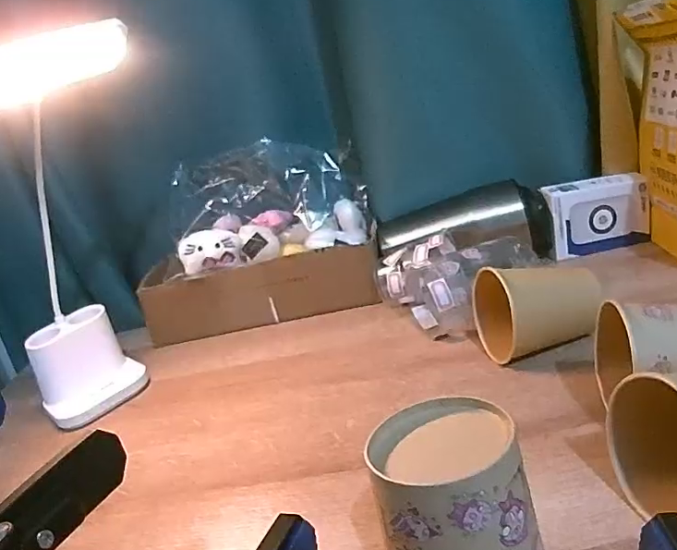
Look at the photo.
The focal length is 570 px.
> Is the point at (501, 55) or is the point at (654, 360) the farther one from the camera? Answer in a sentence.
Between the point at (501, 55) and the point at (654, 360), the more distant from the lens is the point at (501, 55).
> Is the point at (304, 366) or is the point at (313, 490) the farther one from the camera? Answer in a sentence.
Between the point at (304, 366) and the point at (313, 490), the more distant from the lens is the point at (304, 366).
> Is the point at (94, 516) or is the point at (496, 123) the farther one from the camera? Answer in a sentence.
Between the point at (94, 516) and the point at (496, 123), the more distant from the lens is the point at (496, 123).
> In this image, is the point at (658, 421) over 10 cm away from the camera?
Yes
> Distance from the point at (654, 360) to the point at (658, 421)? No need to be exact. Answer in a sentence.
The direct distance between the point at (658, 421) and the point at (654, 360) works out to 3 cm.
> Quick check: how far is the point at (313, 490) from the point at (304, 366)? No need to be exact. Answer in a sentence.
The direct distance between the point at (313, 490) and the point at (304, 366) works out to 17 cm.
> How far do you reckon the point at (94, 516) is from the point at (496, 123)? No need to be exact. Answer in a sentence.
Going straight from the point at (94, 516) to the point at (496, 123) covers 52 cm.
